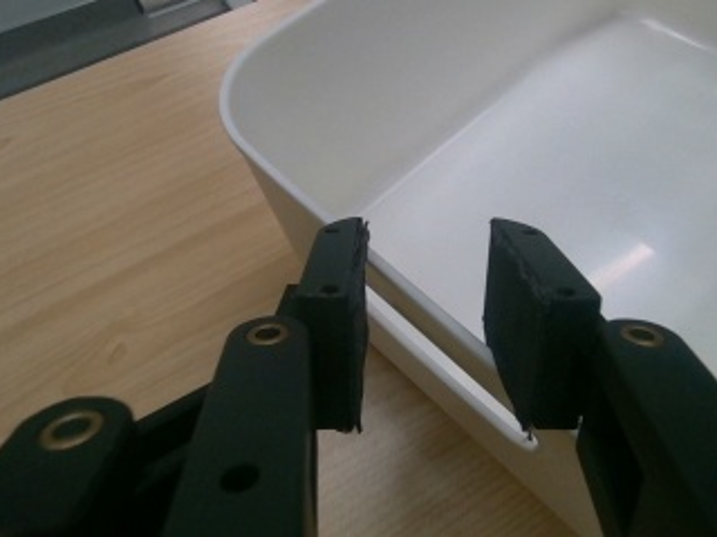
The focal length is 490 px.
Q1. Am I right that the surface at x=231, y=379 is closer to the camera than the surface at x=572, y=36, or not?
(A) Yes
(B) No
A1. (A) Yes

Q2. In terms of distance to the camera, which is greater: the surface at x=135, y=34 or the surface at x=231, y=316?
(A) the surface at x=231, y=316
(B) the surface at x=135, y=34
A2. (B) the surface at x=135, y=34

Q3. please estimate depth for the surface at x=608, y=213
(A) 22.2 centimetres
(B) 12.3 centimetres
A3. (A) 22.2 centimetres

Q4. In this picture, how far from the camera is the surface at x=285, y=269?
(A) 22.3 centimetres
(B) 36.7 centimetres
A4. (A) 22.3 centimetres

Q5. Give me the depth of the surface at x=178, y=137.
(A) 18.9 centimetres
(B) 27.7 centimetres
A5. (B) 27.7 centimetres

Q6. Between the surface at x=178, y=137 and the surface at x=231, y=316, how far is it?
(A) 6.7 centimetres
(B) 12.1 centimetres
A6. (B) 12.1 centimetres

